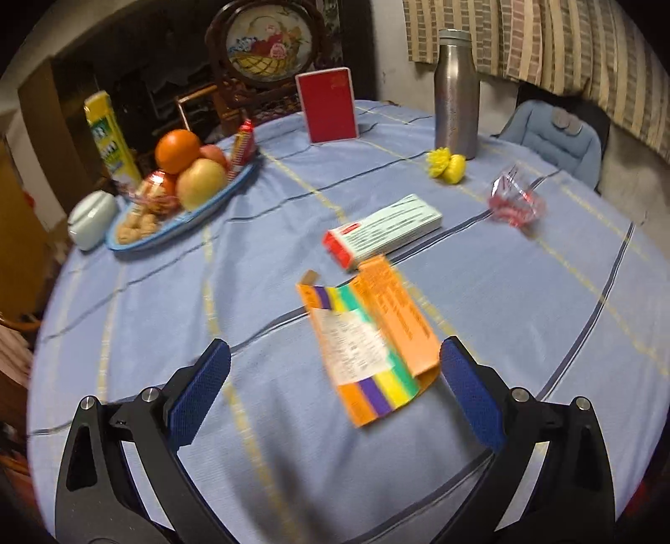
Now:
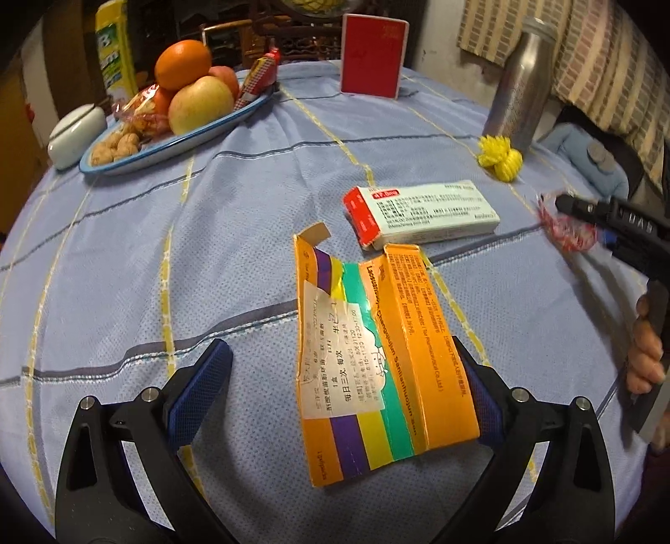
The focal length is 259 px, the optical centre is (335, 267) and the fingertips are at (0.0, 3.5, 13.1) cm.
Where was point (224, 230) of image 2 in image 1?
[245, 274]
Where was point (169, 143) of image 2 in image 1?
[186, 219]
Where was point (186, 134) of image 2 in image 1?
[197, 209]
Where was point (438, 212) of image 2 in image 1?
[390, 228]
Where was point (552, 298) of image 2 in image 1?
[502, 265]
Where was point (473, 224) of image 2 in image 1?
[419, 227]
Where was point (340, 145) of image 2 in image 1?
[316, 194]
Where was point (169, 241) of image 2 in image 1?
[208, 288]
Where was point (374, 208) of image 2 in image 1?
[344, 242]
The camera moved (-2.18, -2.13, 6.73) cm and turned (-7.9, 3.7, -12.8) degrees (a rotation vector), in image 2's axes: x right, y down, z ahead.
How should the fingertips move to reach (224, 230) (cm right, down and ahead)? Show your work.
Same point in image 1: (245, 274)
Lens distortion: too large to triangulate
Depth ≈ 15.6 cm
Right of the camera ≈ -7.3 cm
Down from the camera ≈ -2.4 cm
Offset = (right, down, depth) - fingertips = (-7.3, -2.4, 15.6) - (0.0, 3.5, 13.1) = (-7.3, -5.9, 2.5) cm
Would closing now pinch that exact spot? no
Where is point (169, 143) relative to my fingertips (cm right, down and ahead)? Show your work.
Same point in image 1: (186, 219)
Lens distortion: too large to triangulate
Depth ≈ 19.8 cm
Right of the camera ≈ -16.8 cm
Down from the camera ≈ -12.6 cm
Offset = (right, down, depth) - fingertips = (-16.8, -12.6, 19.8) - (0.0, 3.5, 13.1) = (-16.8, -16.1, 6.7) cm
Would closing now pinch that exact spot? no
